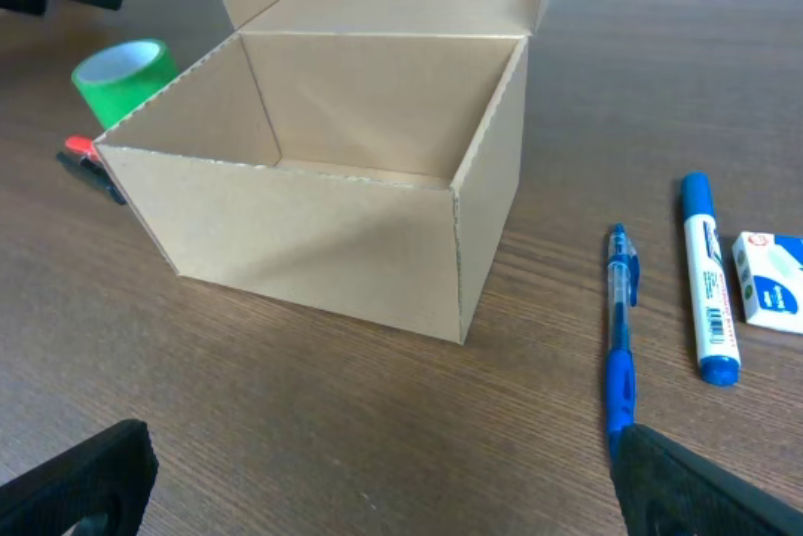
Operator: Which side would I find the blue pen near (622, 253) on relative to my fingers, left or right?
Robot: right
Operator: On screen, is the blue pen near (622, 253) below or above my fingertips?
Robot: above
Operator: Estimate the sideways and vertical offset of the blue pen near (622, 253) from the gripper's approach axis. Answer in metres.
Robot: right by 0.129 metres / down by 0.032 metres
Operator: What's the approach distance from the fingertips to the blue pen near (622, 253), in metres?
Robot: 0.173 metres
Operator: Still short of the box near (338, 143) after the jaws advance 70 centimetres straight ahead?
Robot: no
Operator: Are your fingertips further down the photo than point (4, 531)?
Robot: no
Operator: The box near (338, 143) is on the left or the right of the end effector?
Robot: left
